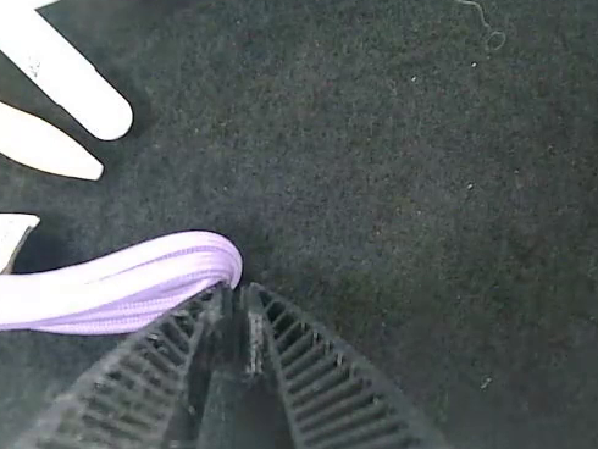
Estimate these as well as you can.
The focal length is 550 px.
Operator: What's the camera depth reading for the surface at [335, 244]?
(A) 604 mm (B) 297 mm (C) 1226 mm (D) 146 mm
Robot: D
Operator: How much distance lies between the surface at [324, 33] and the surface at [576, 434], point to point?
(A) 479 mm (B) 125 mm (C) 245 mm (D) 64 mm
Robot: B
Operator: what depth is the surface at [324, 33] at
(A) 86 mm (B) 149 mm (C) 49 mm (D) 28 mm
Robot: B
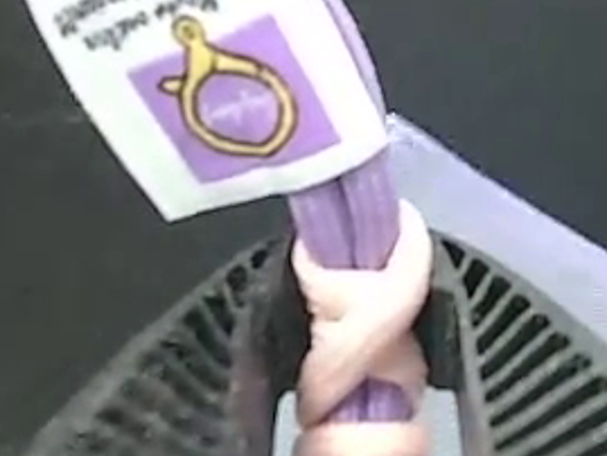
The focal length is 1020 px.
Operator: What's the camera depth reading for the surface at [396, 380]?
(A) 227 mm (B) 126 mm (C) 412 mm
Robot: B
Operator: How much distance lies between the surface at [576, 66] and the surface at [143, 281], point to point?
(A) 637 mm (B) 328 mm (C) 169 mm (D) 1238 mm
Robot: C
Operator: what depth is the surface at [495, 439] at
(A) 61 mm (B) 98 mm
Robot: B
